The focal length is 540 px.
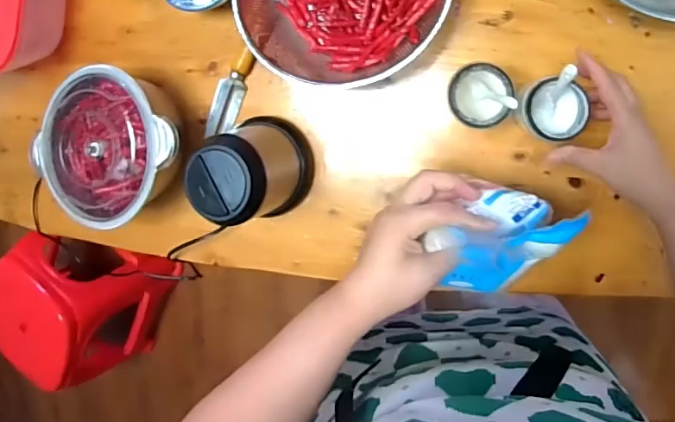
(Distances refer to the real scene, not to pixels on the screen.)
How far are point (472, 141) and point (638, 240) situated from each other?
22.1 centimetres

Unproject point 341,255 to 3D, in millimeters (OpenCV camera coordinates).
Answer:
(5, 50, 609)

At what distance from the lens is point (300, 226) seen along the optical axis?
2.035ft

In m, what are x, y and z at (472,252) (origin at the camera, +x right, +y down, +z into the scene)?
(0.107, 0.033, 0.416)

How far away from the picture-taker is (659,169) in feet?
1.406

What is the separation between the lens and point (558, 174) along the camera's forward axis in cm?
54.3

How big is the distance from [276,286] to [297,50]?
0.958 meters

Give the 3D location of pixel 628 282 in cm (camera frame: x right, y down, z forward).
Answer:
(33.2, 8.7, 54.7)

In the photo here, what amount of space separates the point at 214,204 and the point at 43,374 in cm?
101.7

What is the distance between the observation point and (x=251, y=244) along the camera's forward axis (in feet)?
2.084

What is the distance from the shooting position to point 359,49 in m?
0.545

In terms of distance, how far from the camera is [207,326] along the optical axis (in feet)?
5.011

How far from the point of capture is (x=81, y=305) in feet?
3.769

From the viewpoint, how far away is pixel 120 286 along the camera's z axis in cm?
125.0

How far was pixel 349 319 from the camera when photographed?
434 mm
